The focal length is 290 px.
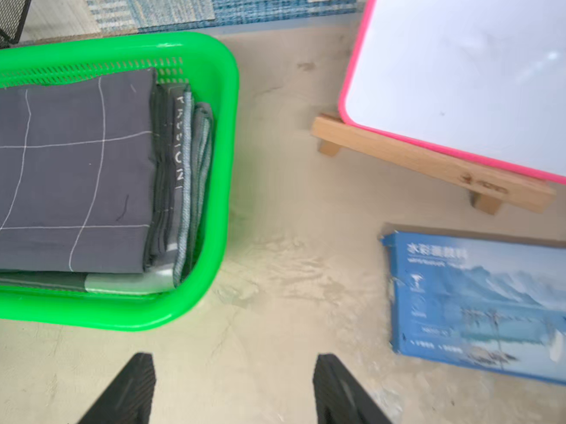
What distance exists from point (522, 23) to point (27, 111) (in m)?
0.447

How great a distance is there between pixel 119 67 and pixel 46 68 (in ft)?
0.295

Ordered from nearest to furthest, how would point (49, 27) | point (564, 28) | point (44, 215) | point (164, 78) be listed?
1. point (564, 28)
2. point (44, 215)
3. point (164, 78)
4. point (49, 27)

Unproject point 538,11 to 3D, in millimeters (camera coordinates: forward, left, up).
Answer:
(213, -158, 119)

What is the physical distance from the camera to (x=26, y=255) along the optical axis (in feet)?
0.785

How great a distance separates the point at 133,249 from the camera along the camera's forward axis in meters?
0.237

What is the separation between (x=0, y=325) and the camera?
10.98 inches

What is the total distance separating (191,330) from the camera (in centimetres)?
27.9

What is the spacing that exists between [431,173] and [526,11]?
11.5cm

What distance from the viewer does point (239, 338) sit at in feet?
0.911

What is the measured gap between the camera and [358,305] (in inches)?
11.40

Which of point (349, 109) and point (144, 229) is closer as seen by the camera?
point (144, 229)

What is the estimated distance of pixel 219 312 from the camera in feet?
0.936

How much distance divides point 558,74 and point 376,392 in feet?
0.838

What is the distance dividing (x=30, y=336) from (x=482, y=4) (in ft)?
1.575

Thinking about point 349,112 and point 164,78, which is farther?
point 164,78

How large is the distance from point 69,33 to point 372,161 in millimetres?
526

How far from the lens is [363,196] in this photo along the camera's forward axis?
32.7cm

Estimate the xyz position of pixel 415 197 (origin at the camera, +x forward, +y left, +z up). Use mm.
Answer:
(326, -132, 14)

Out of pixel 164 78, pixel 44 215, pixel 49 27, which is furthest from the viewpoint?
pixel 49 27

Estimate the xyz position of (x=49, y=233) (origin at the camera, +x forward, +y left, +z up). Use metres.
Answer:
(0.249, 0.226, -0.020)

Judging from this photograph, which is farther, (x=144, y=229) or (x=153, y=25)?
(x=153, y=25)

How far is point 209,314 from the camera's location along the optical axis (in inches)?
11.21
